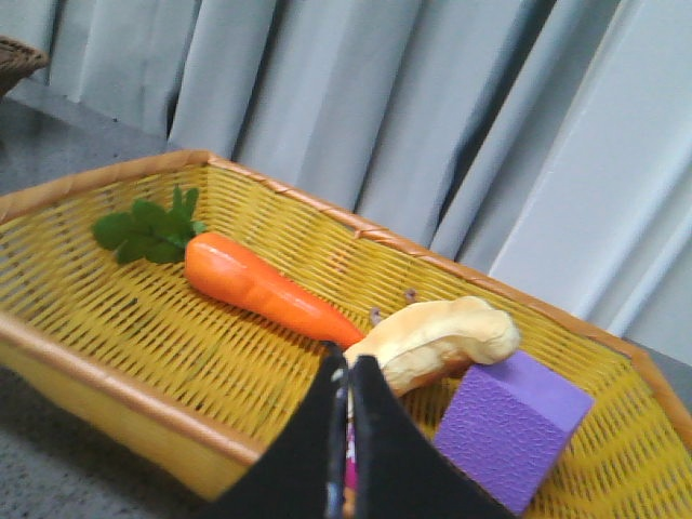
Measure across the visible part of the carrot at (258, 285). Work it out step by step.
Real size ≈ 12.9 cm
Opposite edges: (185, 251), (361, 333)
Size in the image = √((361 − 185)² + (333 − 251)²) = 194 px
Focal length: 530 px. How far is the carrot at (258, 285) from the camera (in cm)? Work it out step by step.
Depth = focal length × real size / size in the image = 530 × 12.9 / 194 = 35.2 cm
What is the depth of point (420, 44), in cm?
60.5
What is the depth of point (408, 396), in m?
0.36
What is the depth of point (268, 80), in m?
0.62
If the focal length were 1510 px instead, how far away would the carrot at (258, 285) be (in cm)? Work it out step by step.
Depth = focal length × real size / size in the image = 1510 × 12.9 / 194 = 100.4 cm
